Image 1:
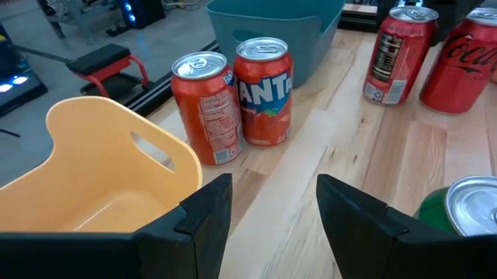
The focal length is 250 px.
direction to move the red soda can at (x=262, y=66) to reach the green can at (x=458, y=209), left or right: right
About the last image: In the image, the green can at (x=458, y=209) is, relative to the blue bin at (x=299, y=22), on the right.
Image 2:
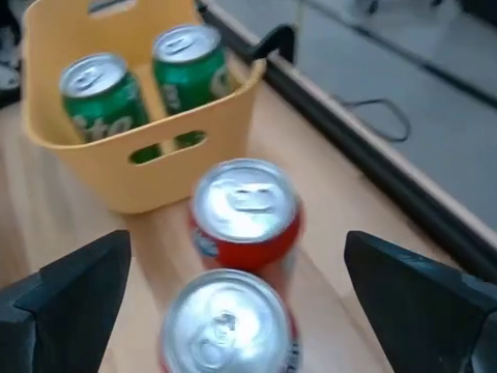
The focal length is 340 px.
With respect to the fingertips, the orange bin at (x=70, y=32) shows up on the left side of the frame.
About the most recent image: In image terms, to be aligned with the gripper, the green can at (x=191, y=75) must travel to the right.
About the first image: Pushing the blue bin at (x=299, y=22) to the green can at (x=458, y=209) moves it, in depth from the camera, closer
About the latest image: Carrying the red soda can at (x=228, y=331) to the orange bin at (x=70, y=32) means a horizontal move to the left in the frame.
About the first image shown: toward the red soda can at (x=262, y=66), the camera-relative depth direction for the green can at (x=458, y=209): farther
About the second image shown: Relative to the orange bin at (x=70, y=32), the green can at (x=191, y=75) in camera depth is closer.
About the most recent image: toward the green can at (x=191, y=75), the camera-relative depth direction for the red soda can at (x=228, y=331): farther
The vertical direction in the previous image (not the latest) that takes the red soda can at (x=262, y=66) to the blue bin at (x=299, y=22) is up.
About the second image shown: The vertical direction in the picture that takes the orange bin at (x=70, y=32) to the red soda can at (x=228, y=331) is down.
